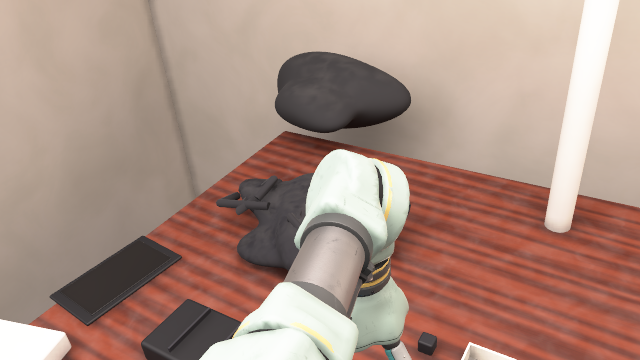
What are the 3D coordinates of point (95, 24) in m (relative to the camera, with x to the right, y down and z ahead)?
(-0.860, -0.595, 2.049)

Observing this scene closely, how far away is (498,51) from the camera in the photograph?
1.574 meters

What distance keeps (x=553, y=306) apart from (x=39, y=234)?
71.97 inches

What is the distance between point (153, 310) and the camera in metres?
1.106

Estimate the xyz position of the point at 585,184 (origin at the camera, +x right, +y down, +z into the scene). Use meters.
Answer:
(0.811, 0.014, 1.636)

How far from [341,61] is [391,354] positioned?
4.018 feet

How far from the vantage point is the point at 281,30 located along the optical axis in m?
1.949

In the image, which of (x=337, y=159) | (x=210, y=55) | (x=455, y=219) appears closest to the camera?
(x=337, y=159)

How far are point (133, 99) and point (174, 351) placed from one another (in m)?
1.578

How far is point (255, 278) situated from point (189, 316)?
0.189 meters

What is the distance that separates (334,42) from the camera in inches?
73.06

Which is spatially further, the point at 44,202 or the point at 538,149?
the point at 44,202

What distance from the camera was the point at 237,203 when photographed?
1.259 meters

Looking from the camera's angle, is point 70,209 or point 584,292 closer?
point 584,292

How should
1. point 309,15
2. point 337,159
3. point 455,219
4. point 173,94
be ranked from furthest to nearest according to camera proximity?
point 173,94, point 309,15, point 455,219, point 337,159

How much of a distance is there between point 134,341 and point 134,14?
5.153 feet

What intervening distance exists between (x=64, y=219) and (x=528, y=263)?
1759 millimetres

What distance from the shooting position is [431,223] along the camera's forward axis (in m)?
1.279

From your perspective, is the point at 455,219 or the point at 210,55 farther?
the point at 210,55

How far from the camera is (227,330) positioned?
978 mm

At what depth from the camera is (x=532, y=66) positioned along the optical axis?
1544 mm

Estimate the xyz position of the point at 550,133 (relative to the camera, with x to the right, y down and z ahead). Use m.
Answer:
(0.695, -0.140, 1.614)

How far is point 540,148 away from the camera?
1654 millimetres
